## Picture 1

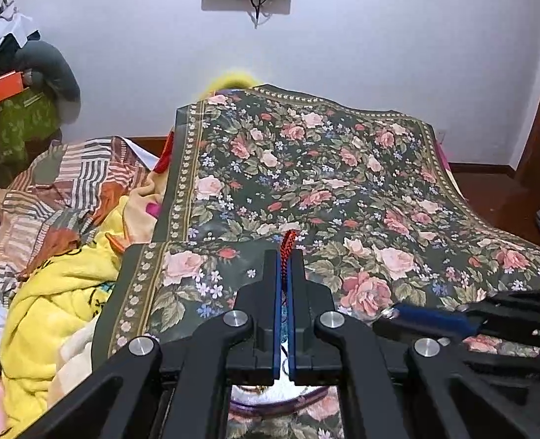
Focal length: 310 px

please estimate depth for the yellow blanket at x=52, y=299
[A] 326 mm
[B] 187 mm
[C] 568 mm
[A] 326 mm
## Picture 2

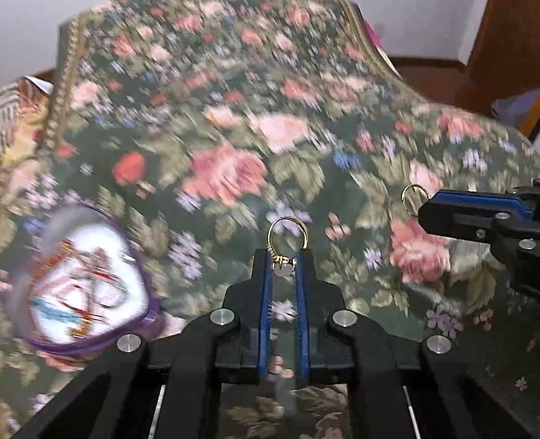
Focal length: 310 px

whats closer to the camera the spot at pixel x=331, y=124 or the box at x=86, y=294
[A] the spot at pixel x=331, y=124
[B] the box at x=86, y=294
[B] the box at x=86, y=294
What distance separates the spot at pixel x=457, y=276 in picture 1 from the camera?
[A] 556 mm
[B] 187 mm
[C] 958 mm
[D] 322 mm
[D] 322 mm
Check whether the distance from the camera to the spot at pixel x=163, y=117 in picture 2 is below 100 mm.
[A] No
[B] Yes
[A] No
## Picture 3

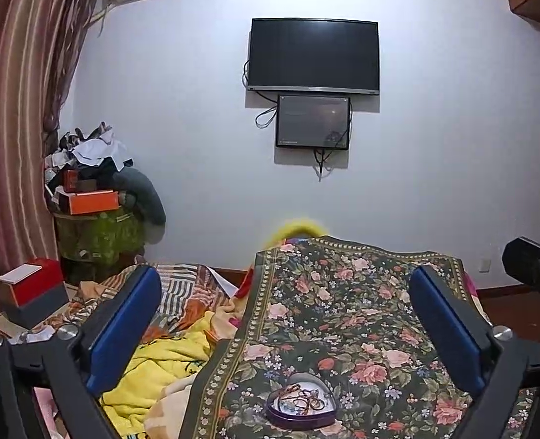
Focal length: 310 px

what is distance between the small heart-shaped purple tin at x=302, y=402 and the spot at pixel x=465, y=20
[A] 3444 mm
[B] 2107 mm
[B] 2107 mm
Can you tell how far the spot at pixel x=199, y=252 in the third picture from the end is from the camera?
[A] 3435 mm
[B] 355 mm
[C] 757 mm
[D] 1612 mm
[B] 355 mm
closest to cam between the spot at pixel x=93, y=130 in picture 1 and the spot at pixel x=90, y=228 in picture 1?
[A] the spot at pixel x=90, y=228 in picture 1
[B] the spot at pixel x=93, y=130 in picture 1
[A] the spot at pixel x=90, y=228 in picture 1
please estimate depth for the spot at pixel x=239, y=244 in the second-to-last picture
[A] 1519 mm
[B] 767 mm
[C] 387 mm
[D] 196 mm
[D] 196 mm
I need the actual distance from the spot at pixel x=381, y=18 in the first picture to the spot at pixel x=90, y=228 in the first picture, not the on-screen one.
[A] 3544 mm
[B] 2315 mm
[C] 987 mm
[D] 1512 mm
[D] 1512 mm
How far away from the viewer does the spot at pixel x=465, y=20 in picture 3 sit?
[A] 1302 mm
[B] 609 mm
[A] 1302 mm
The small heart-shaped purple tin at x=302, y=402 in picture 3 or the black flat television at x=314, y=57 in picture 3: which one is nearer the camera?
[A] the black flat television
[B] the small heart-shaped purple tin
[B] the small heart-shaped purple tin
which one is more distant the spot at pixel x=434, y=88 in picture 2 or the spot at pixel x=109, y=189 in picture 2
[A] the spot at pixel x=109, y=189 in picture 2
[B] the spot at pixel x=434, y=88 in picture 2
[B] the spot at pixel x=434, y=88 in picture 2
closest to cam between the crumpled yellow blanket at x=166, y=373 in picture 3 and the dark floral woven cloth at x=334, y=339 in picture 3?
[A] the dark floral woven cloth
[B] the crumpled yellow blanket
[B] the crumpled yellow blanket
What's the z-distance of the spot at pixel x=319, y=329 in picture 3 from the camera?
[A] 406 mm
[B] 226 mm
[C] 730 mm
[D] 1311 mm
[C] 730 mm
